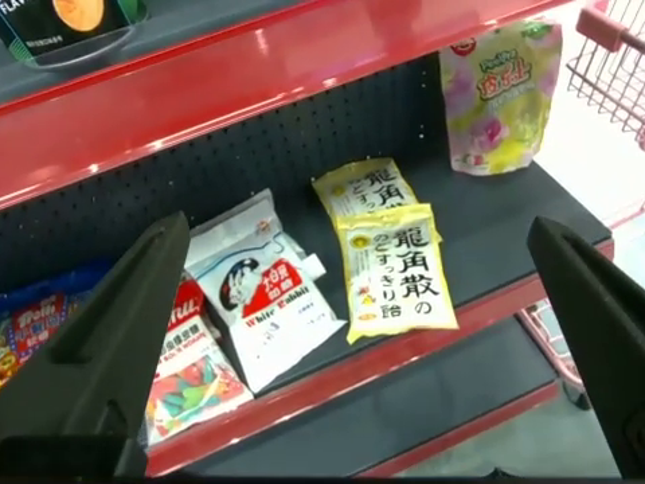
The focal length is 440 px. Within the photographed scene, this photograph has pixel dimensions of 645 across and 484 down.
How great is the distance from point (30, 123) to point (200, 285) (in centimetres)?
39.0

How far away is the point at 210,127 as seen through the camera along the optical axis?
22.1 centimetres

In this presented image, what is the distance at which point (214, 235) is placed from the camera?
23.71 inches

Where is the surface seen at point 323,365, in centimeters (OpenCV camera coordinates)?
(0.1, 14.8, 53.1)

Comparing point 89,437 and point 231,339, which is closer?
point 89,437

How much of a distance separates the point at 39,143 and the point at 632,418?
9.26 inches

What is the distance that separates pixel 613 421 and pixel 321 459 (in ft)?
2.716

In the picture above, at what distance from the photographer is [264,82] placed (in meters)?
0.219

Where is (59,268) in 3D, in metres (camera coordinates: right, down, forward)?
(-0.376, 0.038, 0.640)

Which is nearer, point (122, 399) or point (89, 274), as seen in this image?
point (122, 399)

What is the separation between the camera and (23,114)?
0.647 ft

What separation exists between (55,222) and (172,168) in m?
0.167

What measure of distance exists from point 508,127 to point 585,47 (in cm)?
12.7

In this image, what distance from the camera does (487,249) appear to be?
0.597 metres

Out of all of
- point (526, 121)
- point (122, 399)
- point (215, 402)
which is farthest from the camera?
point (526, 121)

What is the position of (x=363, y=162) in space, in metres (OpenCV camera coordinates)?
(0.064, -0.125, 0.702)

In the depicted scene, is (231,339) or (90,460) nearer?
(90,460)

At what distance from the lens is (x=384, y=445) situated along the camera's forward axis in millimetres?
826

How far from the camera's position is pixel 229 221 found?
0.606m

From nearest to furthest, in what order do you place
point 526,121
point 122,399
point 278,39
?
point 122,399, point 278,39, point 526,121

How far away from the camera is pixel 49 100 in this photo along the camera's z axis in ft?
0.647

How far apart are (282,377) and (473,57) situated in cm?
47.3

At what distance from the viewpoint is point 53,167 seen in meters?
0.208
